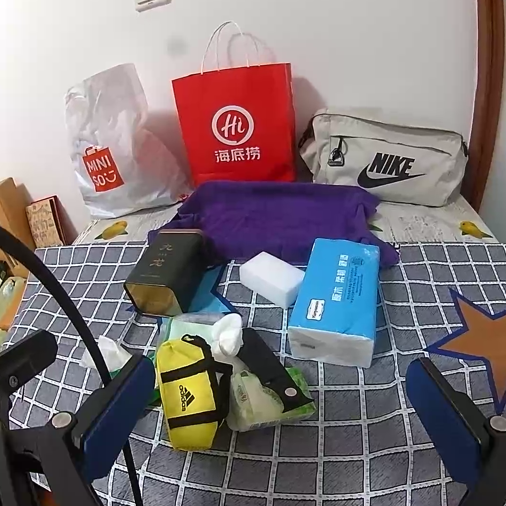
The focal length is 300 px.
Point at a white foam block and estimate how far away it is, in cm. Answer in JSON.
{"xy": [270, 278], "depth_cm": 37.5}
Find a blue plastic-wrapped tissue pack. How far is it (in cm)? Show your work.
Location: (337, 302)
Edges: (297, 295), (377, 308)
Apparent size = sqrt((377 - 297)^2 + (308 - 295)^2) = 81 px
True size ≈ 8.7 cm
Depth = focal length * true size / apparent size = 300 * 8.7 / 81 = 32.2 cm
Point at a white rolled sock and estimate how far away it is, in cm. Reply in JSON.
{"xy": [229, 334], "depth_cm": 29.8}
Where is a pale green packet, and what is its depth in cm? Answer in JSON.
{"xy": [256, 401], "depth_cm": 24.4}
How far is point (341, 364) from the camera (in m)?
0.307
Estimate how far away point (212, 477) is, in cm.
22.3
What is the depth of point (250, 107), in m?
0.505
